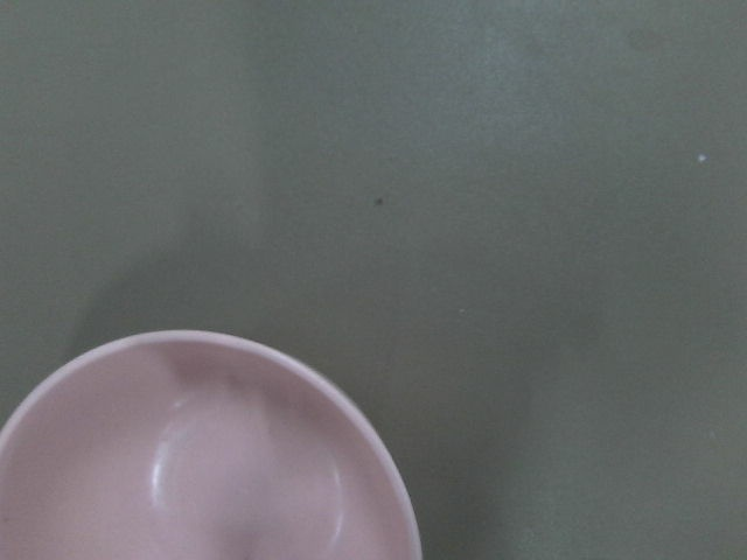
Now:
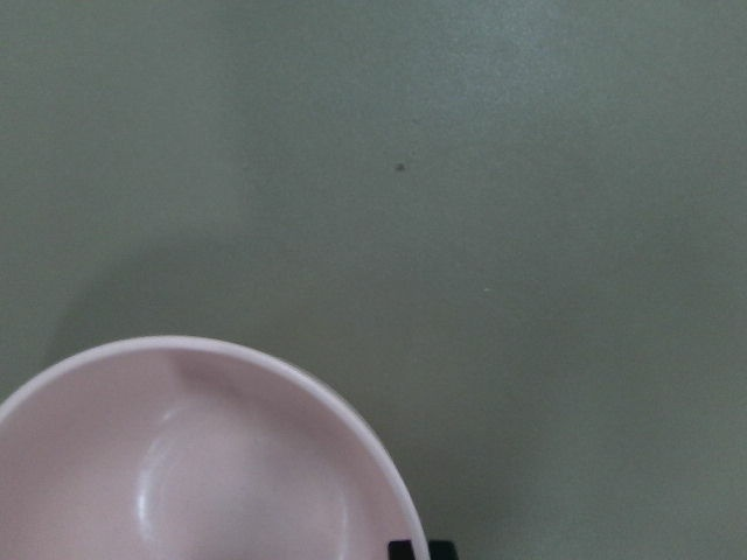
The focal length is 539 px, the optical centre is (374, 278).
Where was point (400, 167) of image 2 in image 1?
[379, 201]
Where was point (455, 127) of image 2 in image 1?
[428, 164]
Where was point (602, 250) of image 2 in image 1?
[566, 272]
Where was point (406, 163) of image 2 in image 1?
[384, 198]
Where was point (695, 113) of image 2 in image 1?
[647, 145]
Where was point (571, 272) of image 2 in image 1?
[537, 293]
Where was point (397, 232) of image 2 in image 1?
[378, 260]
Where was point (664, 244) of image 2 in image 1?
[623, 266]
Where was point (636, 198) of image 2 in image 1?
[595, 224]
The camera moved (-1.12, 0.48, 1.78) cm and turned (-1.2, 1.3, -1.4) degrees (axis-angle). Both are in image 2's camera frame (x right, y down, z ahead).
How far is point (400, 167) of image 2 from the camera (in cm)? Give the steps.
Match in image 1: (379, 201)
Lens distortion: small
With the camera's turn undone = (379, 201) rotated by (1.2, -1.3, 1.4) degrees = (369, 189)
Disparity in x = 369 - 400 = -31 px
Pixels from centre = 369 - 374 = -5 px
Depth = (focal length * move right - pixels from centre * move ahead) / disparity = (539 * (-1.12) - (-5) * 1.78) / (-31) = (-603.68 - (-8.9)) / (-31) = -594.78 / (-31) = 19.2 cm
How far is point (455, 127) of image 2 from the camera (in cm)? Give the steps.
Match in image 1: (428, 164)
Lens distortion: small
With the camera's turn undone = (428, 164) rotated by (1.2, -1.3, 1.4) degrees = (419, 154)
Disparity in x = 419 - 455 = -36 px
Pixels from centre = 419 - 374 = 45 px
Depth = (focal length * move right - pixels from centre * move ahead) / disparity = (539 * (-1.12) - 45 * 1.78) / (-36) = (-603.68 - 80.1) / (-36) = -683.78 / (-36) = 19.0 cm
